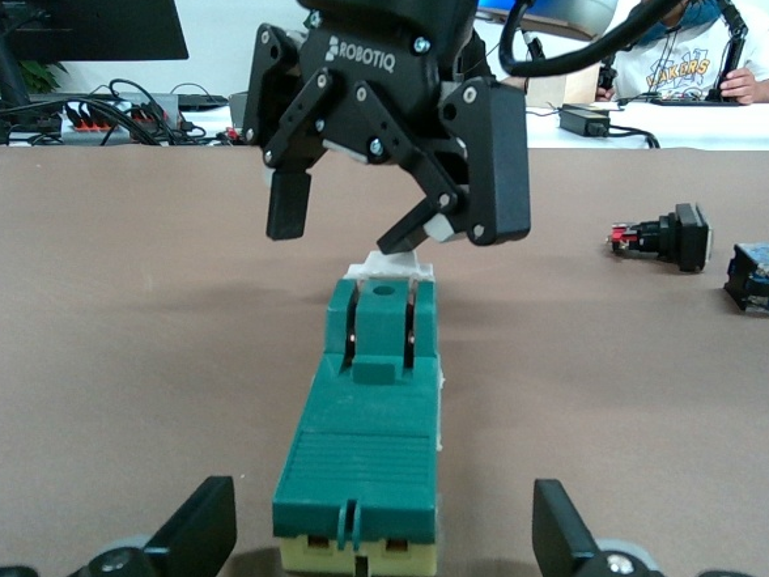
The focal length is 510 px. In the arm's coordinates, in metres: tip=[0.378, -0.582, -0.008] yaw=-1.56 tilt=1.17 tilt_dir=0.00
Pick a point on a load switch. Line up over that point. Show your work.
Load switch: pixel (365, 440)
Spot straight below the gripper: (384, 507)
Gap right in the picture ≈ -0.005 m
Gap up in the picture ≈ -0.001 m
Picture right, in the arm's axes = (cos(yaw), sin(yaw)) = (cos(-1.56), sin(-1.56)) = (0.011, -1.000)
Picture up, in the arm's axes = (-sin(yaw), cos(yaw)) = (1.000, 0.011)
Move = gap right * picture right + gap up * picture up = -0.005 * (0.011, -1.000) + (-0.001) * (1.000, 0.011) = (-0.001, 0.005) m
Goal = tip + move = (0.378, -0.582) + (-0.001, 0.005) = (0.377, -0.577) m
Distance to move = sqrt((-0.001)^2 + 0.005^2) = 0.005 m
Lined up before moving (within 0.02 m)? 0.005 < 0.02, so yes
